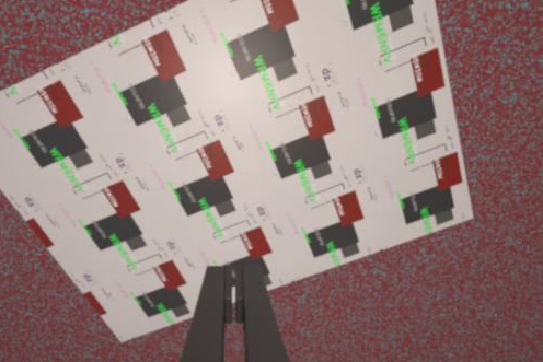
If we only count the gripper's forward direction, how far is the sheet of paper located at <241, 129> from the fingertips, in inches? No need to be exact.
4 in
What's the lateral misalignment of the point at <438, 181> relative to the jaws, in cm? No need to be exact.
14 cm to the right
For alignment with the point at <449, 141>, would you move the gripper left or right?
right
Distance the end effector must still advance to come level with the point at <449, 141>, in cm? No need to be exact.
10 cm
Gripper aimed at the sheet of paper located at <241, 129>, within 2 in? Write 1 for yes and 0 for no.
1
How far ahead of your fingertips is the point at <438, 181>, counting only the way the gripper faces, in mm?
99 mm
